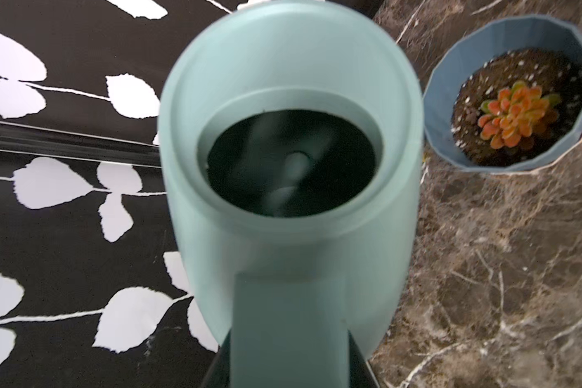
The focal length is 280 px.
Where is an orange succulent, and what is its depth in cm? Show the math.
Position in the image: (516, 114)
Opposite edges: (514, 147), (522, 81)
Apparent size = √((522 − 514)² + (147 − 81)²) = 66 px
Real size ≈ 6.3 cm
Depth = focal length × real size ÷ apparent size = 280 × 6.3 ÷ 66 = 26.7 cm
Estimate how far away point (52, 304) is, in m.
0.358
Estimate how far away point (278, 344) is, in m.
0.061
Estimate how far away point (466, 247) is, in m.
0.382
